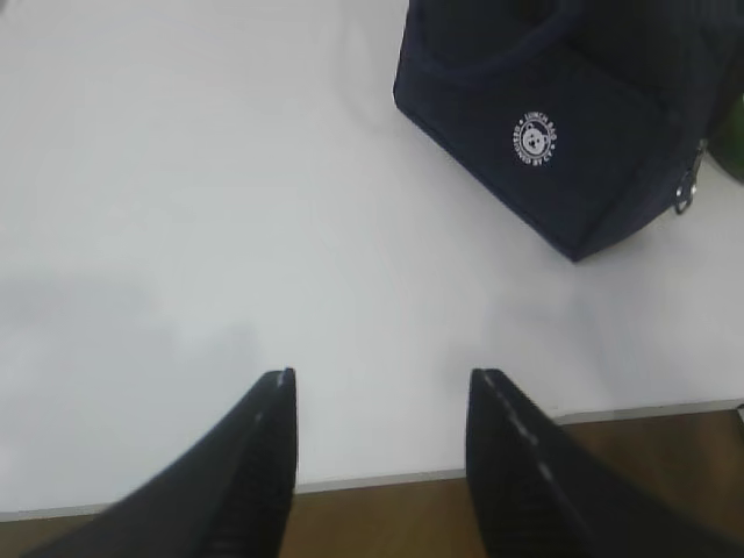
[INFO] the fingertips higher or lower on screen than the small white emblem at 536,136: Lower.
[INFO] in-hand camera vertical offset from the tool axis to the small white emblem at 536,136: 2cm up.
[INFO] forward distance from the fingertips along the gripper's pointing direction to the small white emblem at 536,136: 25cm.
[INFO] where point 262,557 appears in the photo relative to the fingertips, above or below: Below.
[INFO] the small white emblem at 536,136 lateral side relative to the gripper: Right.
